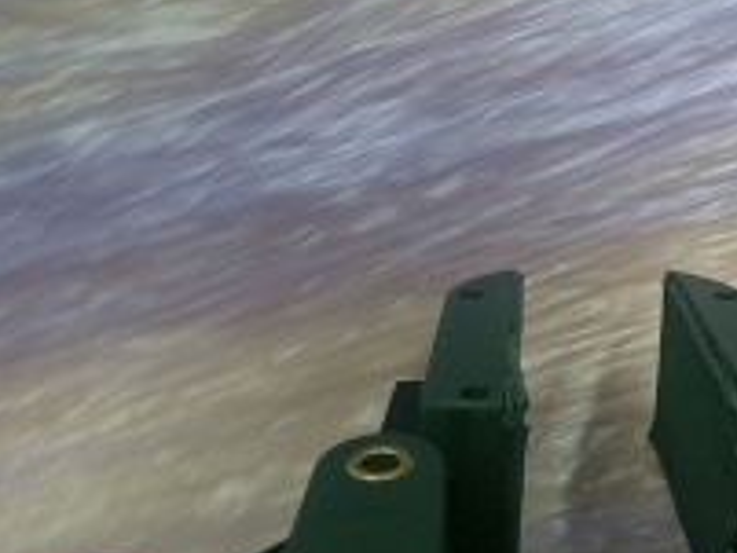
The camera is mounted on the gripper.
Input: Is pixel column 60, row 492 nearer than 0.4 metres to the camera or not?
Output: yes
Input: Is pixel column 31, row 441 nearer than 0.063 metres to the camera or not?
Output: no
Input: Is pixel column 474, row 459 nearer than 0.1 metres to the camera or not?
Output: yes
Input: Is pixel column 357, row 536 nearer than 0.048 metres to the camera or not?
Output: no
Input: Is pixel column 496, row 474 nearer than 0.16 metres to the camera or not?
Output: yes
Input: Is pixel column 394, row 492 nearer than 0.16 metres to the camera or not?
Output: yes
